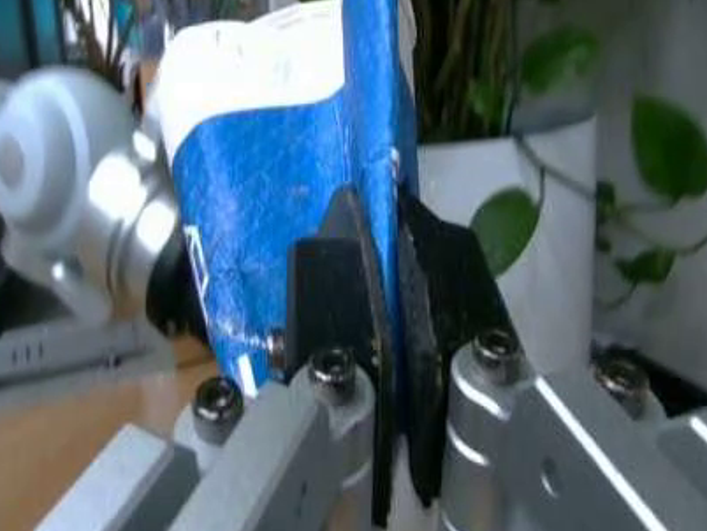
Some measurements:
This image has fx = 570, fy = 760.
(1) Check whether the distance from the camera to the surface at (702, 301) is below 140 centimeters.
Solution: Yes.
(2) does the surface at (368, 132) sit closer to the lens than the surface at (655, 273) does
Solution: Yes.
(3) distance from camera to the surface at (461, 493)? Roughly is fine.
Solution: About 9 centimeters.
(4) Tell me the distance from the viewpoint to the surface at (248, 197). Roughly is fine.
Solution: About 15 centimeters.
